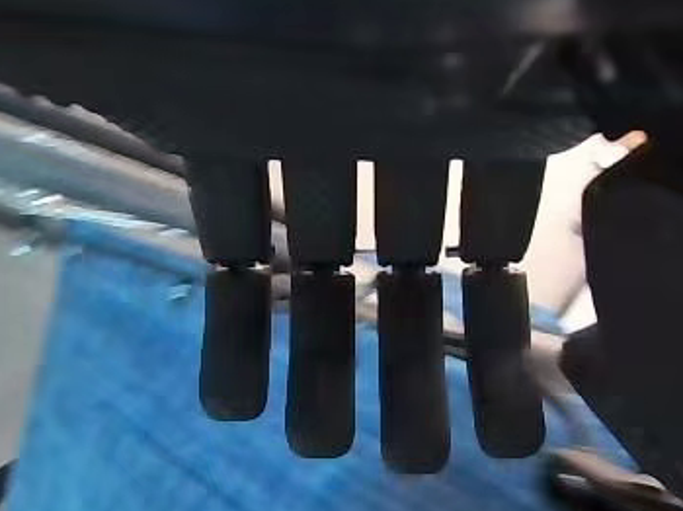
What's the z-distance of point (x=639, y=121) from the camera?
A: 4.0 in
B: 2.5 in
B
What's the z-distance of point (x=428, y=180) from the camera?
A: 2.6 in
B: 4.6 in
B
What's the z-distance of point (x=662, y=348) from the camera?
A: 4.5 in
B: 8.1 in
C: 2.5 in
C
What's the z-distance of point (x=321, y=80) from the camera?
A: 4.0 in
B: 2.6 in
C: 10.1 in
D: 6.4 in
B
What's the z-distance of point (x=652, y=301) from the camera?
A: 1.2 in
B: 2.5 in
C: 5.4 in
B
